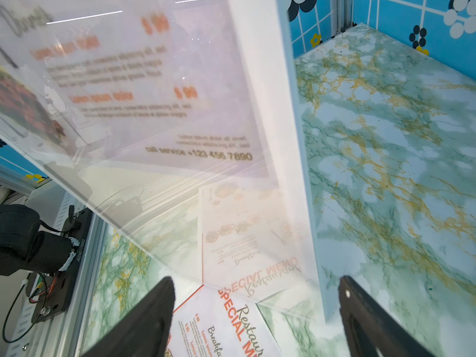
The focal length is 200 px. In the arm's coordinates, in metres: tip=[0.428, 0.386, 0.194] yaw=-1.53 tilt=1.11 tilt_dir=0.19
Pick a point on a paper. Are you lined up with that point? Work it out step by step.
Paper: pixel (218, 325)
Where the gripper would land if lowered straight down: (294, 313)
Offset right in the picture ≈ -0.098 m
Offset up in the picture ≈ -0.011 m
Picture right, in the arm's axes = (cos(yaw), sin(yaw)) = (cos(-1.53), sin(-1.53)) = (0.041, -0.999)
Picture up, in the arm's axes = (-sin(yaw), cos(yaw)) = (0.999, 0.041)
Move = offset right × picture right + offset up × picture up = -0.098 × (0.041, -0.999) + (-0.011) × (0.999, 0.041) = (-0.015, 0.097) m
Goal = tip + move = (0.428, 0.386) + (-0.015, 0.097) = (0.413, 0.483) m
Length of the move = √((-0.015)² + 0.097²) = 0.098 m
Lined up (within 0.02 m)? 0.098 ≥ 0.02, so no
